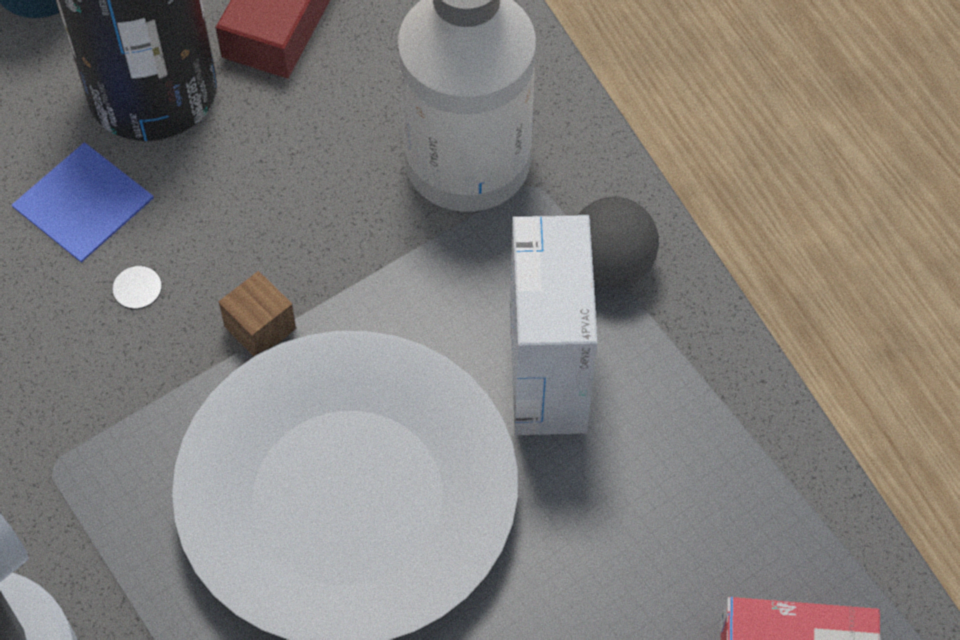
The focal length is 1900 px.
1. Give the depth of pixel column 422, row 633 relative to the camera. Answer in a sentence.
The depth is 0.823 metres.
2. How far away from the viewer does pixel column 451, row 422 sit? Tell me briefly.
Roughly 0.860 metres from the viewpoint.
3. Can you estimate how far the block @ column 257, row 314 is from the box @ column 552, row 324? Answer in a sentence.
The distance is about 0.153 metres.
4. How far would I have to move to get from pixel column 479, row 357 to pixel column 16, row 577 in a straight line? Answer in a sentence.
That's roughly 0.233 metres.
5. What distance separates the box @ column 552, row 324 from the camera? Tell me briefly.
Somewhere near 0.797 metres.
